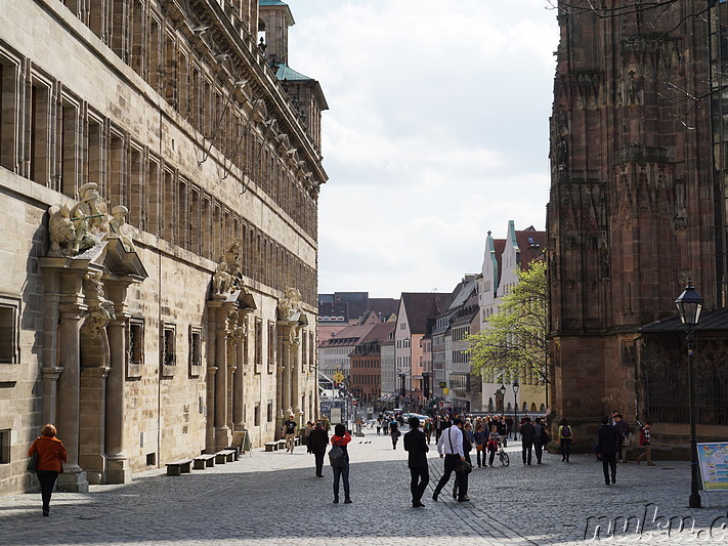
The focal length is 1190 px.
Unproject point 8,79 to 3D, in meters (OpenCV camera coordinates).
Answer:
(-5.88, -3.20, 19.68)

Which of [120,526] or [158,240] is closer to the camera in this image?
[120,526]

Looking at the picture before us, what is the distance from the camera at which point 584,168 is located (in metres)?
39.9

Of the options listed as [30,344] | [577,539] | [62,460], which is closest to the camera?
[577,539]

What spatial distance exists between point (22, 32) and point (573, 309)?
946 inches

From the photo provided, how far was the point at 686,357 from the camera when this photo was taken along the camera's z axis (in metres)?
34.6

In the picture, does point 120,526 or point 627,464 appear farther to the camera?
point 627,464

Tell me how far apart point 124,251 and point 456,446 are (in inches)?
327

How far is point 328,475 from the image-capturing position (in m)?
27.8

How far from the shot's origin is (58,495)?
20027mm

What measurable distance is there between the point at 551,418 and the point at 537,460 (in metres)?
7.05

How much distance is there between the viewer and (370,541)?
44.7 ft

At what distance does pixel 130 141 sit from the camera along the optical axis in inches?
1062

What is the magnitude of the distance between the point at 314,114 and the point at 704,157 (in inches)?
1434

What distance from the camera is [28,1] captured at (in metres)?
20.1

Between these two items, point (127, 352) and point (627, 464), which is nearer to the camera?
point (127, 352)

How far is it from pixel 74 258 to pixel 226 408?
16910 millimetres

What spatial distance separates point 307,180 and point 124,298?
38.7 metres

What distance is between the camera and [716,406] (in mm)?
33038

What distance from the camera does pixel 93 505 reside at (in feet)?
60.8

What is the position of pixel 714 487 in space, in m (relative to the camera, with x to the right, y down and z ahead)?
(4.86, 2.97, 16.57)

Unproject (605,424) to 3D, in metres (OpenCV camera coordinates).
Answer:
(4.65, 2.91, 22.92)

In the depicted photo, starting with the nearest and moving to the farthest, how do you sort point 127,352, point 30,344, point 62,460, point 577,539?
1. point 577,539
2. point 62,460
3. point 30,344
4. point 127,352
